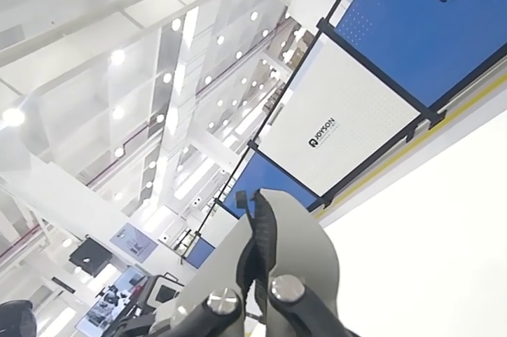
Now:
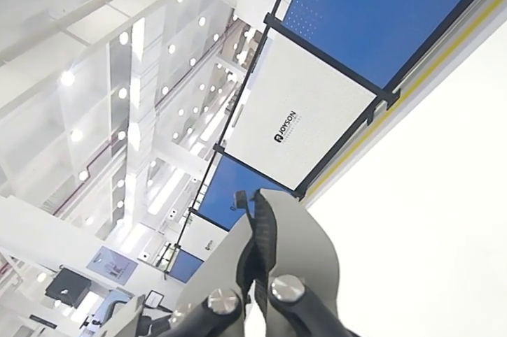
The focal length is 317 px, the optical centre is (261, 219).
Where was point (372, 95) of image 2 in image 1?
[415, 112]
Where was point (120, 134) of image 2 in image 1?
[158, 117]
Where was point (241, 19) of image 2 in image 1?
[293, 18]
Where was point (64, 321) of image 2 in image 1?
[81, 288]
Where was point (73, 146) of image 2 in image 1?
[113, 123]
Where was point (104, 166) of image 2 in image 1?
[139, 146]
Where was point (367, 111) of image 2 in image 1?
[408, 128]
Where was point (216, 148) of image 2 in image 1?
[250, 144]
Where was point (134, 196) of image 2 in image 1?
[163, 178]
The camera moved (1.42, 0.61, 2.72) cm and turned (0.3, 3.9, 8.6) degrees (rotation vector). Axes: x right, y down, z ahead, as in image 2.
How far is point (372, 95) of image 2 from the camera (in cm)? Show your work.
In image 1: (415, 112)
Lens distortion: small
Without the rotation = (415, 112) rotated by (-0.3, -3.9, -8.6) degrees = (372, 97)
Disparity in y = 97 − 95 = 2 px, too small to triangulate
Depth ≈ 239.3 cm
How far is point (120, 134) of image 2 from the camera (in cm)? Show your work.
In image 1: (158, 117)
Lens distortion: small
Without the rotation = (158, 117) rotated by (-0.3, -3.9, -8.6) degrees = (119, 135)
Disparity in x = 119 − 120 = -1 px, too small to triangulate
Depth ≈ 736.8 cm
